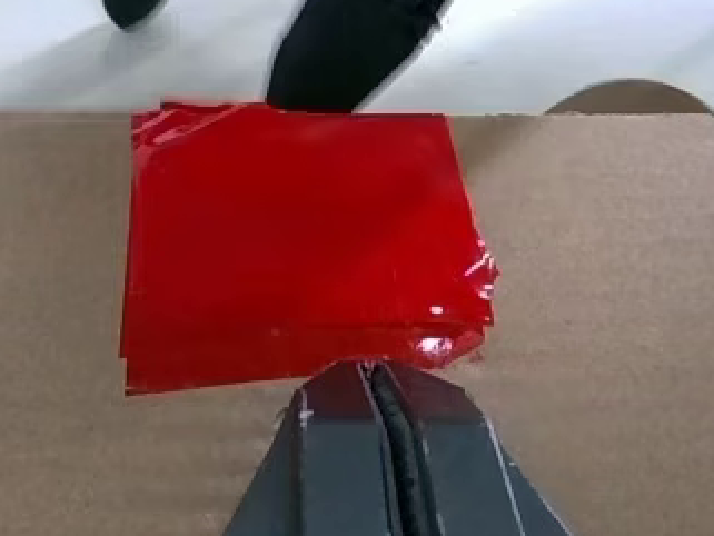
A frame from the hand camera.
Please report the distance between the lens and pixel x=692, y=323. Use a full sentence. Pixel x=692, y=323 appears at a camera distance of 11.9 centimetres.
How far from pixel x=101, y=83 is pixel x=568, y=276? Use a full sentence. Measured point to point, pixel x=568, y=276 and pixel x=101, y=83 are 16.0 centimetres apart.
How far is it from pixel x=341, y=423 over to pixel x=548, y=376? Use a full sentence. Measured in 3D, the distance from pixel x=341, y=423 to pixel x=548, y=376 is 4.4 centimetres.
What distance separates pixel x=54, y=348 from pixel x=588, y=368? Tell me briefly. Straight-line distance, pixel x=54, y=348 to pixel x=588, y=368: 6.7 centimetres.
What depth would a depth sensor at the camera report for pixel x=568, y=276? Use a full sentence. From where the picture was taken, pixel x=568, y=276 is about 12.3 centimetres away.
What distance is pixel x=54, y=348 from the camera at? Use a full sentence. In this image, the depth of pixel x=54, y=348 is roughly 10.5 centimetres.
Tell me the distance between the camera and pixel x=588, y=368. Use a full sentence. Seen from the camera, pixel x=588, y=368 lies at a depth of 11.3 centimetres.
Give me the depth of pixel x=341, y=423. Use a full sentence. From the lens, pixel x=341, y=423 is about 7.6 centimetres away.
